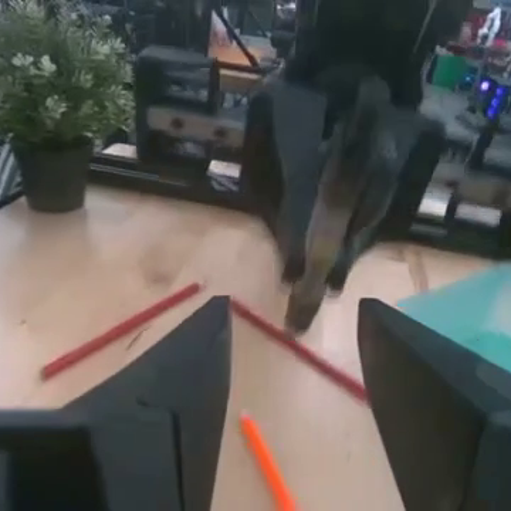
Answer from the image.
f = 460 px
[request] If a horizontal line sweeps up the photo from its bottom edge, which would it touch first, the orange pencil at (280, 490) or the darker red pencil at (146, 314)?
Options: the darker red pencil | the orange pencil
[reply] the orange pencil
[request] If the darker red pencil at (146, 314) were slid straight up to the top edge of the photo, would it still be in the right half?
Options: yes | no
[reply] no
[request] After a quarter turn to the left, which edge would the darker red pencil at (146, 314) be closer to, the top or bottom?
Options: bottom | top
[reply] bottom
